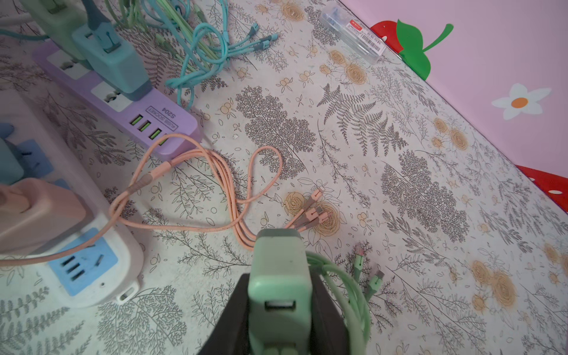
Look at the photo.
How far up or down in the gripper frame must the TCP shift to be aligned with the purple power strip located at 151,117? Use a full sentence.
In the gripper's frame, the purple power strip located at 151,117 sits relative to its pointing line, up or down, at 1.8 inches up.

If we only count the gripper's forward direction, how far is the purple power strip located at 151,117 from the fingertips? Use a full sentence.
The axial distance from the jaws to the purple power strip located at 151,117 is 5.4 inches.

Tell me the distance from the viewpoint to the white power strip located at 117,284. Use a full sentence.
Looking through the camera, the white power strip located at 117,284 is about 6.1 inches away.

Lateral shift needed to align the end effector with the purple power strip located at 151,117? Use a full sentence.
The side offset from the fingertips to the purple power strip located at 151,117 works out to 4.9 inches to the left.

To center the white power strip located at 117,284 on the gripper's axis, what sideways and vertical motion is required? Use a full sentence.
The sideways and vertical offset from the gripper's axis to the white power strip located at 117,284 is 5.0 inches to the left and 2.2 inches down.

